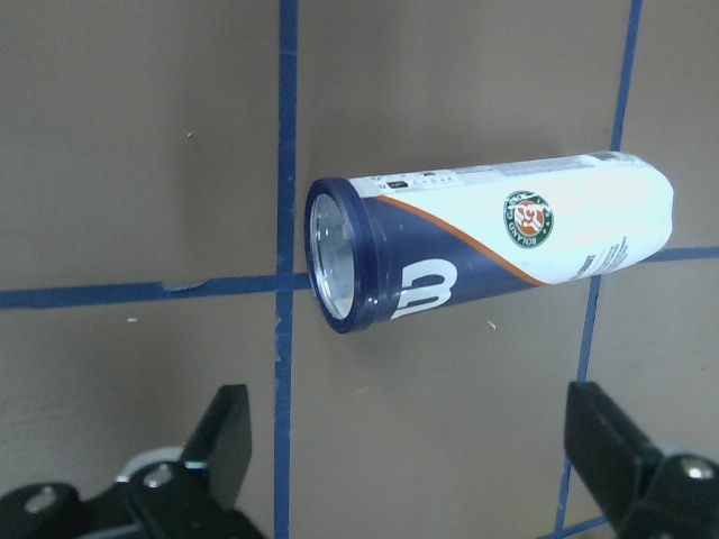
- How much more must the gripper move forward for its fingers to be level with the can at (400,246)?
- 8.3 centimetres
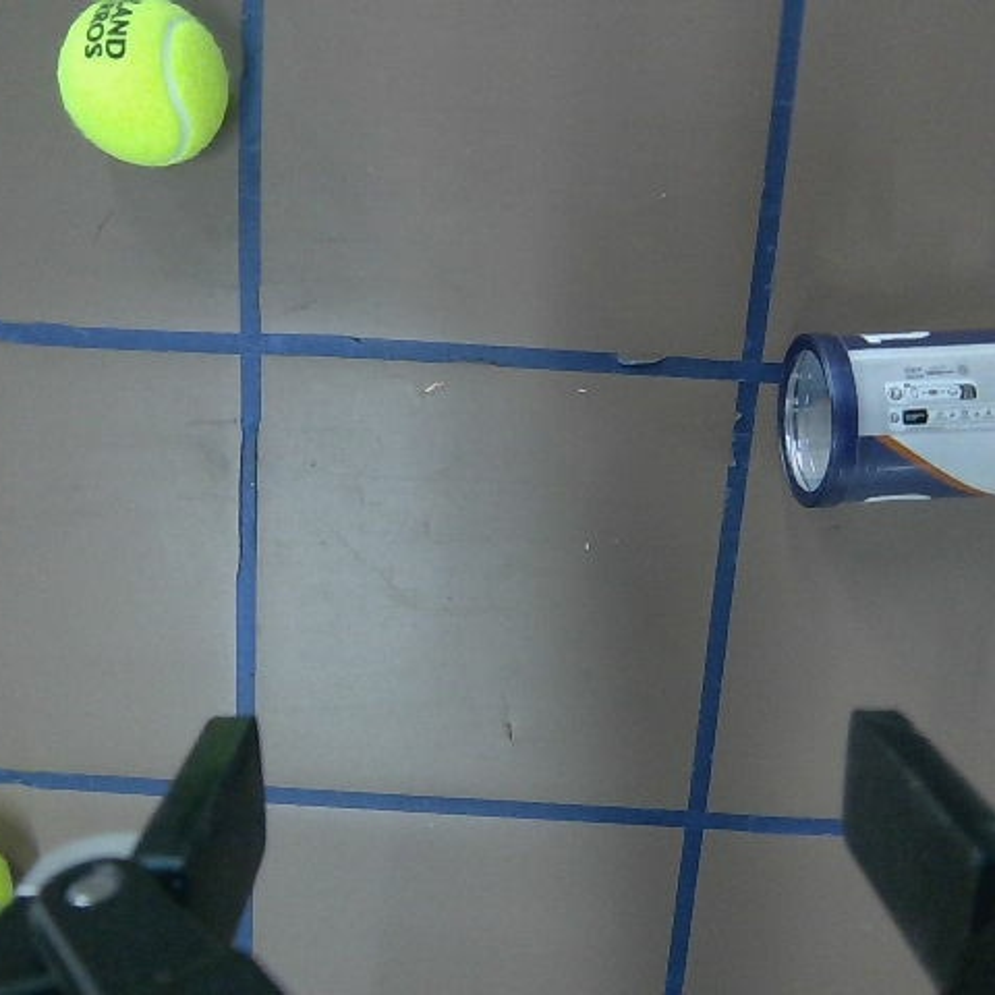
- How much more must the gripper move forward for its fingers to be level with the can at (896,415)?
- 23.4 centimetres
